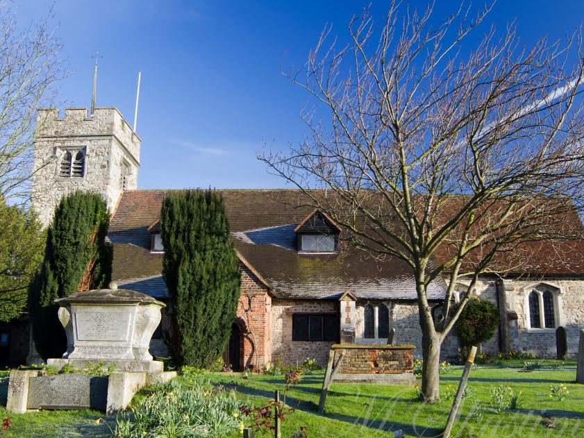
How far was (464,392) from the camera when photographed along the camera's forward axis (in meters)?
11.2

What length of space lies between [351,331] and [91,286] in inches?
343

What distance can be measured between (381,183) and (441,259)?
43.5 ft

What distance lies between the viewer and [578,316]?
2307 cm

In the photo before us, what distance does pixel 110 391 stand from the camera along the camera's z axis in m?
10.5

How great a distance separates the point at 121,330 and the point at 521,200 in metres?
8.96

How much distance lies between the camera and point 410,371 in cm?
1305

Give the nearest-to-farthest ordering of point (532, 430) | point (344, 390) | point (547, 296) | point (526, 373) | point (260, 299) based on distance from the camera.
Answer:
point (532, 430) < point (344, 390) < point (526, 373) < point (260, 299) < point (547, 296)

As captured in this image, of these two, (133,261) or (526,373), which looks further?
(133,261)

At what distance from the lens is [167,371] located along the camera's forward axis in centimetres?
1373

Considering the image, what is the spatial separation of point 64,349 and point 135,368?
5.99 m

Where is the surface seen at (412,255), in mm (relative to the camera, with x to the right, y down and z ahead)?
(2464, 751, 11912)

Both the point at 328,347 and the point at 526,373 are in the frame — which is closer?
the point at 526,373

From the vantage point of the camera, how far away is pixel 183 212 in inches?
680

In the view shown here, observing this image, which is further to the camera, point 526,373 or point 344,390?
point 526,373

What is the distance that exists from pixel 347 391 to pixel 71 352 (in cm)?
585

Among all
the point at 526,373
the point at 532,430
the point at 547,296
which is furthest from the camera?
the point at 547,296

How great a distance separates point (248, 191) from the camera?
27265mm

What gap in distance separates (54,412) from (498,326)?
57.4 feet

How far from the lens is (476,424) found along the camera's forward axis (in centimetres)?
969

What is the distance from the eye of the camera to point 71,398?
10776mm

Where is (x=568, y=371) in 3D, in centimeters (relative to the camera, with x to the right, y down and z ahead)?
(750, 413, 1572)

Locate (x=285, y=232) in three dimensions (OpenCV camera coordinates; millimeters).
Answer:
(-255, 579, 24507)
